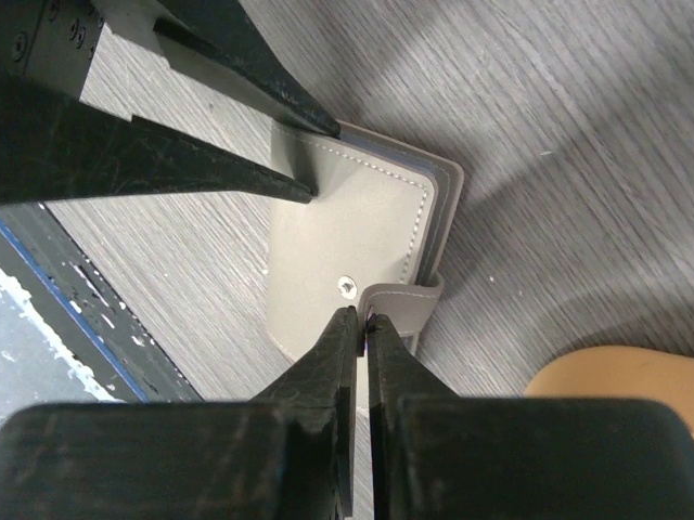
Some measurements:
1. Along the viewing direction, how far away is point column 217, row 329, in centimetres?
27.8 centimetres.
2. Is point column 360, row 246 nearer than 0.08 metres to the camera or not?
no
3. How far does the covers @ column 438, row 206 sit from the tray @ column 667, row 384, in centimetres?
8.8 centimetres or so.
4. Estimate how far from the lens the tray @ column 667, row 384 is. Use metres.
About 0.132 metres.
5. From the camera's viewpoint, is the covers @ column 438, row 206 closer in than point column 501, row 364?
yes
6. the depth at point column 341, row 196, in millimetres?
It's about 173 millimetres away.
